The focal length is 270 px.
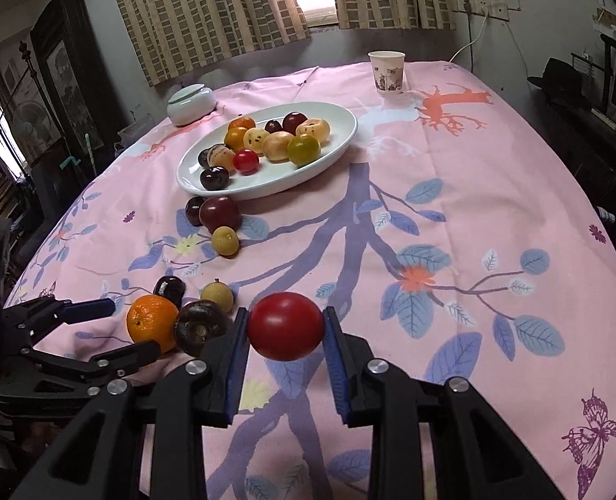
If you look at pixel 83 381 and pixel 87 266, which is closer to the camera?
pixel 83 381

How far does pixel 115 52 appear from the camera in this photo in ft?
3.343

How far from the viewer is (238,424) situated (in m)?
0.135

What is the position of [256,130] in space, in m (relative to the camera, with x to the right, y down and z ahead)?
(-0.069, -0.166, 0.346)

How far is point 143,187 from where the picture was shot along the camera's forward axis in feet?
1.334

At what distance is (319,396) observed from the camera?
14.7 centimetres

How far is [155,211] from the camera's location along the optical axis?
340 millimetres

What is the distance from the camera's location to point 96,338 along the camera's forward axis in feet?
0.661

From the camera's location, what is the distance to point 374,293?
19.0cm

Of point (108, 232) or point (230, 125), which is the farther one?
point (230, 125)

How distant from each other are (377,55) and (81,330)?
2.033ft

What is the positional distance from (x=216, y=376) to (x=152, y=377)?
0.143m

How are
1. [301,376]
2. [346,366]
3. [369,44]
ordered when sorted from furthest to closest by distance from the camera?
[369,44], [301,376], [346,366]

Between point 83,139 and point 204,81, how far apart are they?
1.019 m

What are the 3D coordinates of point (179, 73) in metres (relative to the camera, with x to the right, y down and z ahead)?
(-0.639, -0.906, 1.066)

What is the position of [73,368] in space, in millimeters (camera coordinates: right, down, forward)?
(-127, 66, 97)

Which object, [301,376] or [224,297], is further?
[224,297]

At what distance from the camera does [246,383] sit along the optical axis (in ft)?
0.528

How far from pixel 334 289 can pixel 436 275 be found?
0.252 feet

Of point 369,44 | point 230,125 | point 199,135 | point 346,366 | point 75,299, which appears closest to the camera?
point 346,366

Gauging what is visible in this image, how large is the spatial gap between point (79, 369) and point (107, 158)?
1872mm

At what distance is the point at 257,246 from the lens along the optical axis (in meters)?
0.252

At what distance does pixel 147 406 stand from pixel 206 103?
2.393 feet
